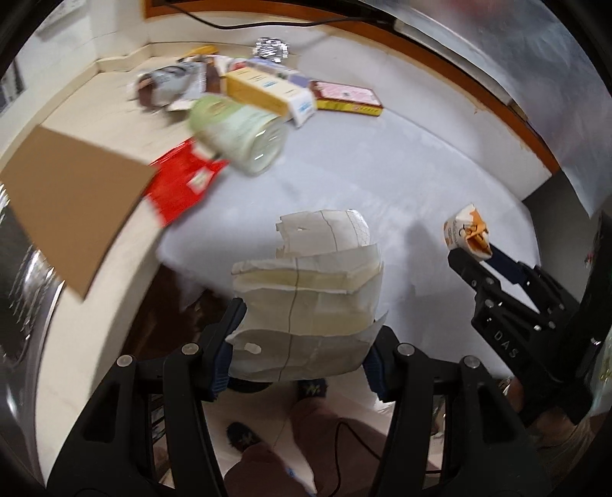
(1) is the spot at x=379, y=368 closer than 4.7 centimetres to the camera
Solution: no
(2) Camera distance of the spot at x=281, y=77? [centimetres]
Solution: Somewhere near 32 centimetres.
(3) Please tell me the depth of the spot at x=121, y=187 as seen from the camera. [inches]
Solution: 9 inches, roughly.
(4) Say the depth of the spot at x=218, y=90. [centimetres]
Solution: About 31 centimetres.
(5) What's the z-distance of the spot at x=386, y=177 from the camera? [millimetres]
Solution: Roughly 318 millimetres.
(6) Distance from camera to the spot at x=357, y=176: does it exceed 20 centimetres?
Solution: yes
